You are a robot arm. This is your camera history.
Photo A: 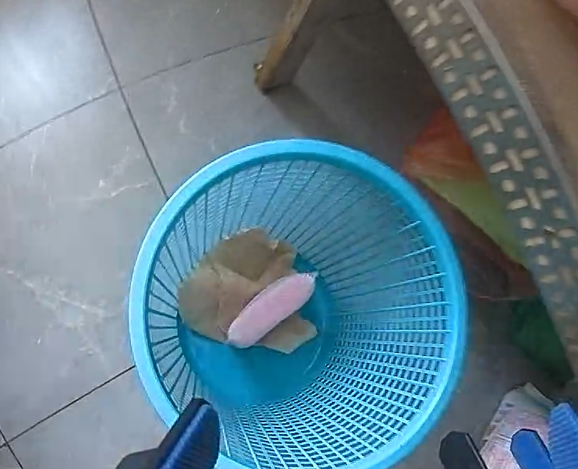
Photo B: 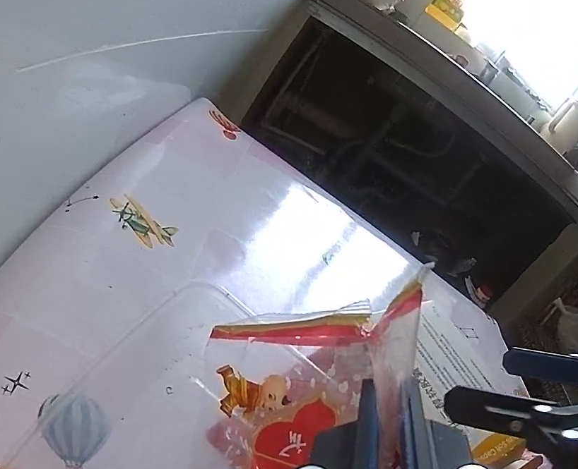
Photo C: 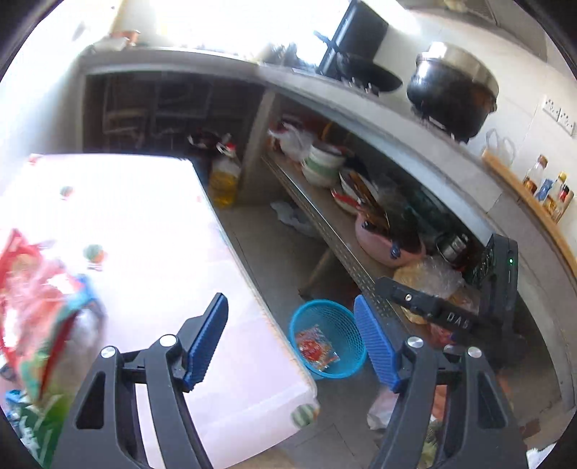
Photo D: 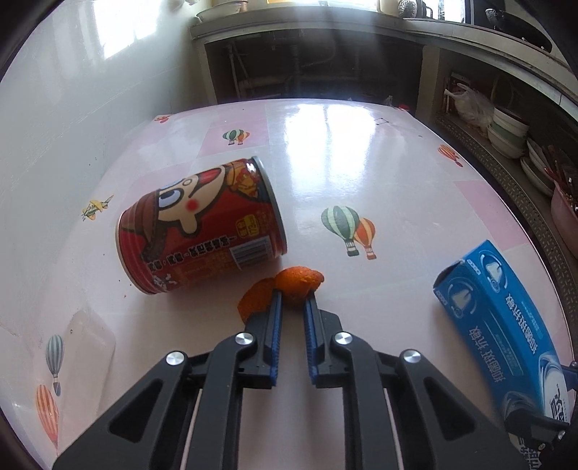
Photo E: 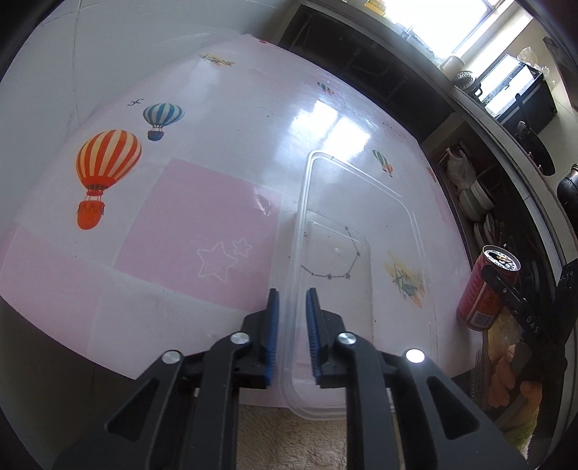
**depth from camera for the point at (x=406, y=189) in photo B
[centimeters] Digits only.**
151.7

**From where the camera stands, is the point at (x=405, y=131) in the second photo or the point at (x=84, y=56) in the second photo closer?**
point at (x=84, y=56) in the second photo

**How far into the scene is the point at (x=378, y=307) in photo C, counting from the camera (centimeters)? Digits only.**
54.8

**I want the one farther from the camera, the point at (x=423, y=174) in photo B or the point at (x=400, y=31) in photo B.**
point at (x=423, y=174) in photo B

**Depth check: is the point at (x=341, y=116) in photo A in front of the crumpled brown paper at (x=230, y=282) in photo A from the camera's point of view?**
nope

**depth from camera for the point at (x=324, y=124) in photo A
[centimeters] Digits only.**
58.1

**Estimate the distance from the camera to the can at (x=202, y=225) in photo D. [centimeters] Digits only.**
9.2

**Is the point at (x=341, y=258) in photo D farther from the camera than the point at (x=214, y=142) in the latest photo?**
nope

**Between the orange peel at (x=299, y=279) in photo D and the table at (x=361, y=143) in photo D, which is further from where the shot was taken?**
table

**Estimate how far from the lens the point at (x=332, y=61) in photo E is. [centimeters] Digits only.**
107.5

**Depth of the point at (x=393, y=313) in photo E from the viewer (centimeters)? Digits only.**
16.7

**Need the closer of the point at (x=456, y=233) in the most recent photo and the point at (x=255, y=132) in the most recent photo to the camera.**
point at (x=255, y=132) in the most recent photo

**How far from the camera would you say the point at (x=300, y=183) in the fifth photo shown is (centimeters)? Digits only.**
18.9

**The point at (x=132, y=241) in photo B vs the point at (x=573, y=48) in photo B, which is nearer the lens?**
point at (x=132, y=241) in photo B

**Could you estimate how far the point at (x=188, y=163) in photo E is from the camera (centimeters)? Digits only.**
14.7

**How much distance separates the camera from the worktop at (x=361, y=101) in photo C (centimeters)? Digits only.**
42.7

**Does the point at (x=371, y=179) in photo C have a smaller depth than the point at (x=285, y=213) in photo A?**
nope

